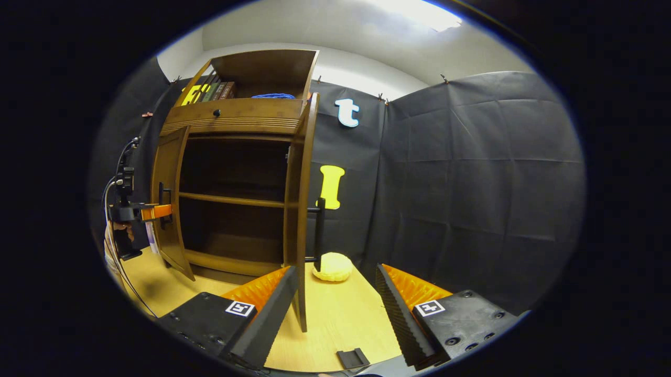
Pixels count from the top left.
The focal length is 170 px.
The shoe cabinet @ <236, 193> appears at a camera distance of 73 cm.
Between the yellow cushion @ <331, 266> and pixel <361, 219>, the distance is 56 cm.
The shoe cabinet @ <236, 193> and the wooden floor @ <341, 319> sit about 76 cm from each other.
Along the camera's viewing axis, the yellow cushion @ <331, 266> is 65 cm out.
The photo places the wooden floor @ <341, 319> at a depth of 39 cm.
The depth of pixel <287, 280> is 12 cm.
